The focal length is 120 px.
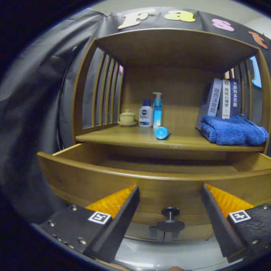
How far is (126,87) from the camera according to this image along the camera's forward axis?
2.023 ft

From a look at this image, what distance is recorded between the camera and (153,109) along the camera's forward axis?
21.20 inches

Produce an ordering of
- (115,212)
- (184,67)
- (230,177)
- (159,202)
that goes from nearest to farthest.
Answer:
(115,212)
(230,177)
(159,202)
(184,67)

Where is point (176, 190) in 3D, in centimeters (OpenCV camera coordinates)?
(4.8, 8.0, 13.4)

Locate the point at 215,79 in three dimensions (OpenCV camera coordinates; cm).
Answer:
(28.6, -26.0, 35.8)

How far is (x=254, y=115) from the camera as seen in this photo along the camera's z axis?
1.546ft

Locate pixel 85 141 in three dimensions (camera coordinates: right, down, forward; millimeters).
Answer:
(-139, 15, 322)

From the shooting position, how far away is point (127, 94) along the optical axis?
0.621 meters

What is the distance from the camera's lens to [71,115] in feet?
1.065

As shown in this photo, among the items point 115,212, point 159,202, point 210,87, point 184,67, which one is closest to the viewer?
point 115,212

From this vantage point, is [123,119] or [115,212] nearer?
[115,212]

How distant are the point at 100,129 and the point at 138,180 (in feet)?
1.186

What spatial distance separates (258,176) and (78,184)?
0.286m

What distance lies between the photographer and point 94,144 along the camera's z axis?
382 millimetres

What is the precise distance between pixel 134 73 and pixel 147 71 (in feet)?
0.234

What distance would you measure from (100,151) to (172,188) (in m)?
0.325

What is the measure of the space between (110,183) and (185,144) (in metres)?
0.178

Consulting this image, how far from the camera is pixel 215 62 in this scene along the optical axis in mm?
375

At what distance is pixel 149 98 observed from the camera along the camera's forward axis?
59.9 cm

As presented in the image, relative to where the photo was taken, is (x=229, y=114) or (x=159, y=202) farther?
(x=229, y=114)

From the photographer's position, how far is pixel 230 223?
4.4cm

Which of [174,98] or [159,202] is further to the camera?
[174,98]

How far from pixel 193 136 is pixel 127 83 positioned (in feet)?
1.572
